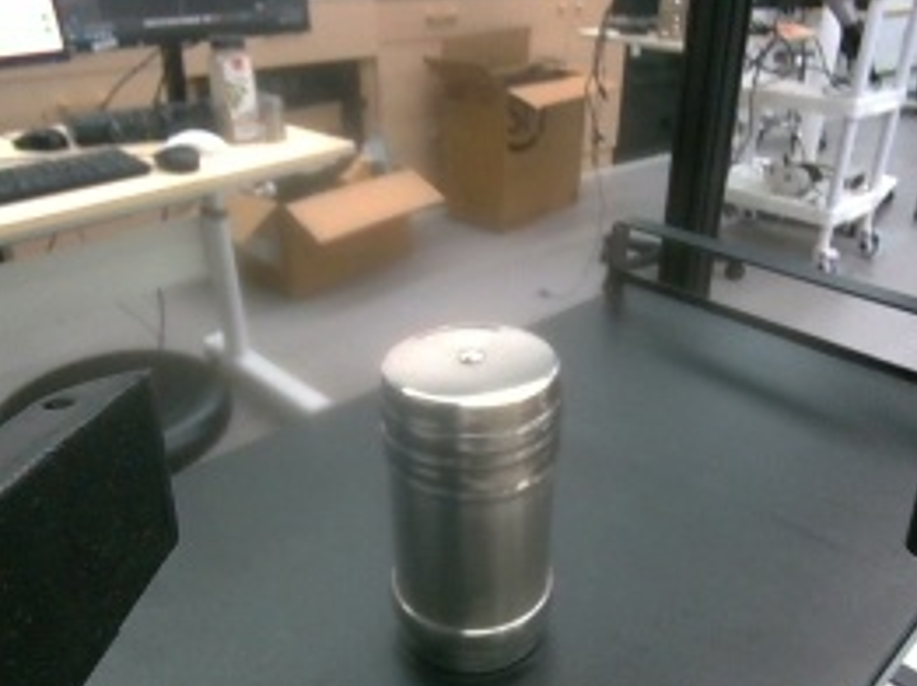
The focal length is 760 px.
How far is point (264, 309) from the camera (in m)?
2.222
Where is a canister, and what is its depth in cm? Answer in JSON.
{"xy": [470, 491], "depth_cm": 16.2}
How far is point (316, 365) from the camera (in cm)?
194.5
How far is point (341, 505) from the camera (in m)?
0.248
